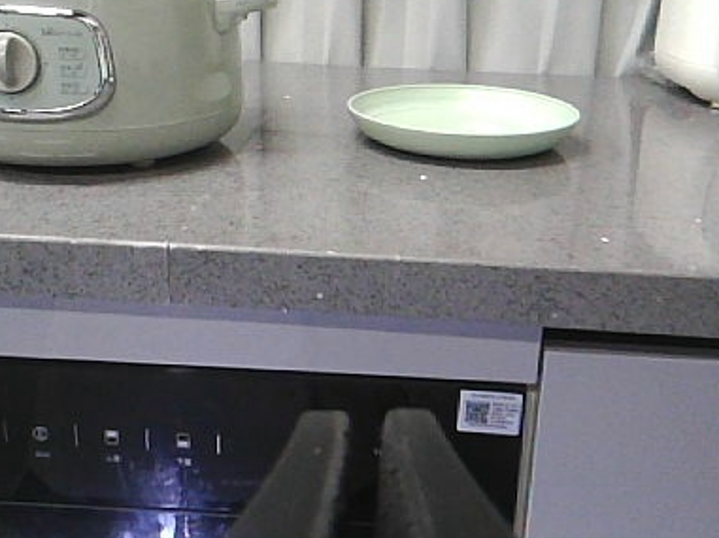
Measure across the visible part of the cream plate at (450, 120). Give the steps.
Physical size ≈ 18.1 cm
Edges: (357, 120), (576, 120)
Size in the image = 576 − 357 = 219 px
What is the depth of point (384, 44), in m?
1.135
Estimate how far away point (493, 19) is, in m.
1.114
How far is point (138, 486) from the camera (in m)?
0.619
